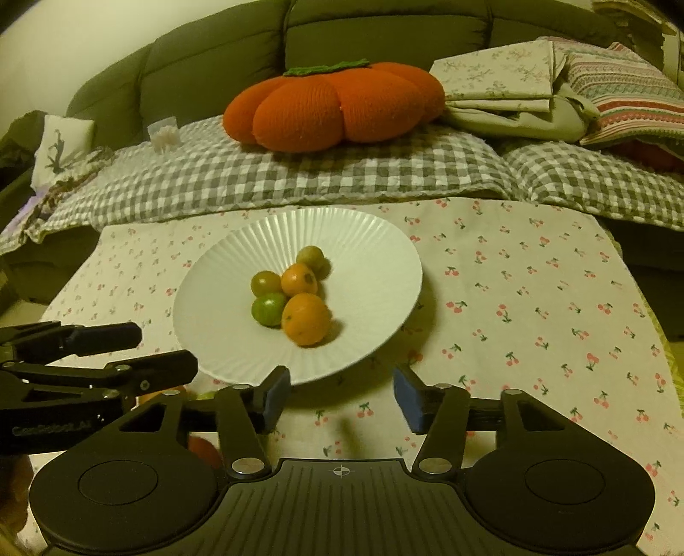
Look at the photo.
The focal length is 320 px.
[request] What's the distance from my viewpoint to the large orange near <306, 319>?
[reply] 21.5cm.
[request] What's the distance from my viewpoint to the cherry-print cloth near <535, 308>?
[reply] 24.5cm.
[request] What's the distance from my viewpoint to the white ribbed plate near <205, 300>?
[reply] 26.7cm.
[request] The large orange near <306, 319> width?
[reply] 3.5cm.
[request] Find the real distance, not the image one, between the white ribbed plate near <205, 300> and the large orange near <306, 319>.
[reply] 11.2cm.
